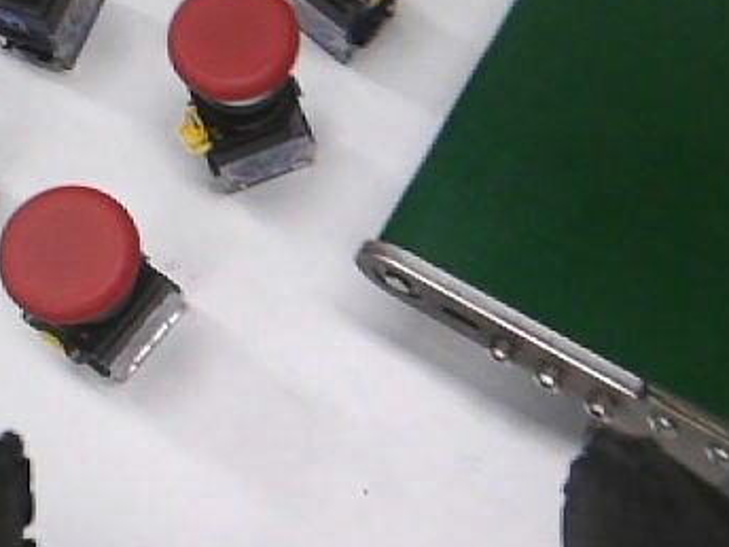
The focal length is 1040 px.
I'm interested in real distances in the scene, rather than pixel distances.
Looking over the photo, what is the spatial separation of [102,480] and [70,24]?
0.515 ft

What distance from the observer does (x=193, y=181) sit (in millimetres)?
360

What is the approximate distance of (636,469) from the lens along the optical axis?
0.115 metres

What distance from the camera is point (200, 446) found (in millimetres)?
333

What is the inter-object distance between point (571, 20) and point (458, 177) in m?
0.059

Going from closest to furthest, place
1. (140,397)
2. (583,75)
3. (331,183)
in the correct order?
(583,75) < (140,397) < (331,183)

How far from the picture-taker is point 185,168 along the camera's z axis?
362 mm

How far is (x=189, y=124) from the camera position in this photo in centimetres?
32.9

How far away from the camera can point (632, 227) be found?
28.7 centimetres

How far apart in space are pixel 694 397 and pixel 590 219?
0.054 metres

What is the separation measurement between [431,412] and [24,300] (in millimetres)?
136

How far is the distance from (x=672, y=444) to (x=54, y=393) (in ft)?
0.628

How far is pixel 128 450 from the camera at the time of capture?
0.332 m

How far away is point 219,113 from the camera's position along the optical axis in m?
0.317

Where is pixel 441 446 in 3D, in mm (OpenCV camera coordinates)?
(25, 55, 336)

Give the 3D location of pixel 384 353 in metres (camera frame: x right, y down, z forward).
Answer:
(0.007, 0.026, 0.344)

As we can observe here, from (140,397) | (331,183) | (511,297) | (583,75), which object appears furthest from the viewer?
(331,183)

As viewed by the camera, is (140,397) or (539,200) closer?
(539,200)

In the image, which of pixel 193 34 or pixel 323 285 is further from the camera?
pixel 323 285

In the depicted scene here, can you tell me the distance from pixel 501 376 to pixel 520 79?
0.099 m

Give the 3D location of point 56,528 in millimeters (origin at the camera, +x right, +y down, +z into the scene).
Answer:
(-97, 80, 324)

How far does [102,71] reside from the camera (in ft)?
1.222

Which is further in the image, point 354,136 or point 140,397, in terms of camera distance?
point 354,136
